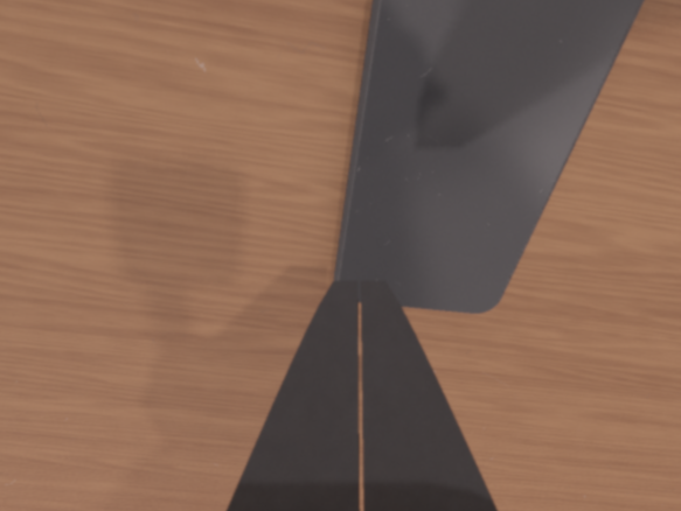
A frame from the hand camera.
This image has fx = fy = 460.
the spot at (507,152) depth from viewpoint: 6 inches
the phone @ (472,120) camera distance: 5 inches
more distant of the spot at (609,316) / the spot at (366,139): the spot at (609,316)
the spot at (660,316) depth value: 8 inches
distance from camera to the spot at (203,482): 13 inches
